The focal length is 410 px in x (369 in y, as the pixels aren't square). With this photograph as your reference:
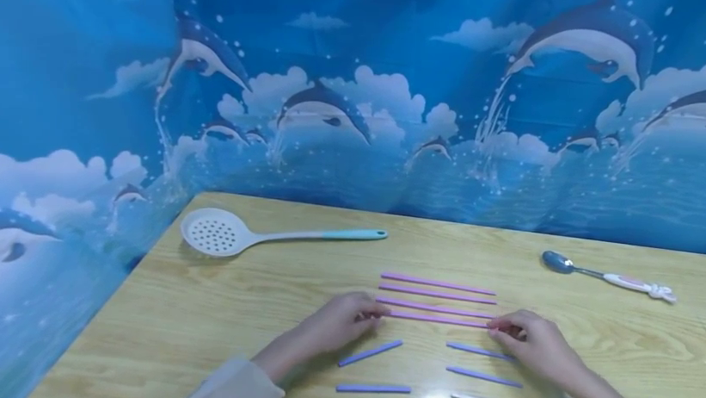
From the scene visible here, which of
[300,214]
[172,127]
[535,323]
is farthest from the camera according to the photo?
[300,214]

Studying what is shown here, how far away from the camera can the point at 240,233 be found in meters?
0.679

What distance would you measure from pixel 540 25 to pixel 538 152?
0.192 metres

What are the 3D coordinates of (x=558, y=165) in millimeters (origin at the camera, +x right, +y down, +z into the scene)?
(310, -56, 598)

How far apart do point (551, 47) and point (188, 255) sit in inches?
24.27

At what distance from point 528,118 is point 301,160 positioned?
1.242ft

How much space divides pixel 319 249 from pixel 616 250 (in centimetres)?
48.8

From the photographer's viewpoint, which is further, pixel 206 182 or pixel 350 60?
pixel 206 182

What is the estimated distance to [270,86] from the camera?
0.647 metres

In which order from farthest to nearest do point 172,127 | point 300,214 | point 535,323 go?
point 300,214 > point 172,127 > point 535,323

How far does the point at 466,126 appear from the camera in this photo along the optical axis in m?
0.614

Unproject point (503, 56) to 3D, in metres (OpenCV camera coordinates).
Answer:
(0.201, -0.210, 0.536)

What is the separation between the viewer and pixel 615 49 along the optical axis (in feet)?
1.596

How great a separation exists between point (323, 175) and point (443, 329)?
0.357 metres

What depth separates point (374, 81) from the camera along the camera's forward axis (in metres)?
0.609

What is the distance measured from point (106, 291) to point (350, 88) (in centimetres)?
47.4

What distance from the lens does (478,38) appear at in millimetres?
506

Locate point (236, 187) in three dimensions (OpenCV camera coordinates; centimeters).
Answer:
(-21.4, -2.3, 77.0)

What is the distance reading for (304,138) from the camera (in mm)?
697

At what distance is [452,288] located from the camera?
1.971 feet

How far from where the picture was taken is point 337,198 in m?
0.750

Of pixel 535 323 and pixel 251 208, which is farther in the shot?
pixel 251 208

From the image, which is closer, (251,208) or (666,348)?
(666,348)
